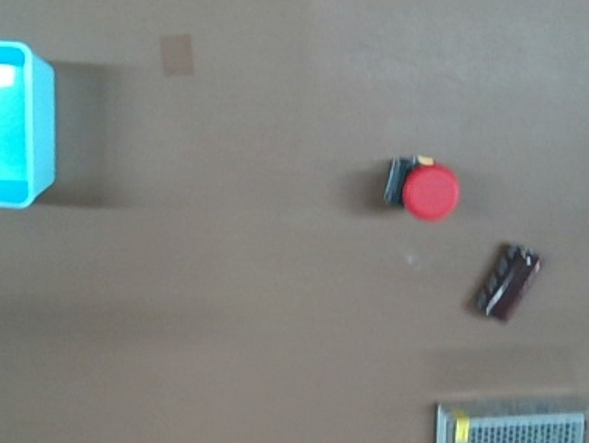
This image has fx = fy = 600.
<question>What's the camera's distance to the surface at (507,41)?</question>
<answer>482 mm.</answer>
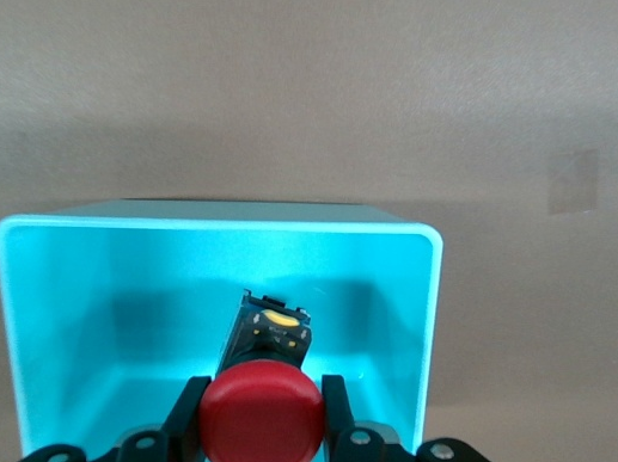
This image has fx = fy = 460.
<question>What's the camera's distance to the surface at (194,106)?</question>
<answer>202 mm.</answer>
